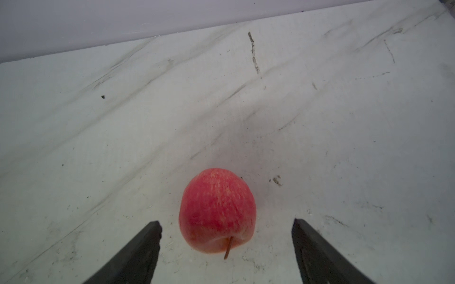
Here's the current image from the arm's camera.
I need to line up with the pink-red apple at [217, 217]. How far sideways? Measure in m.
=> left 0.004
I'd like the distance from the camera to the pink-red apple at [217, 217]. Measure in m.
=> 0.104
